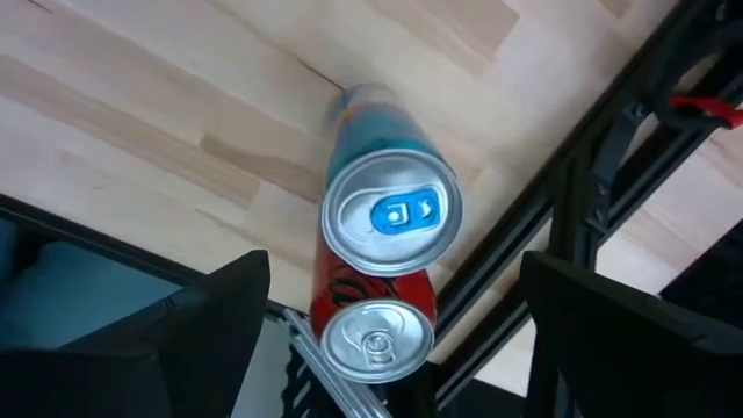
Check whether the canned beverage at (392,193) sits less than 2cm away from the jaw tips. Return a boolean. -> false
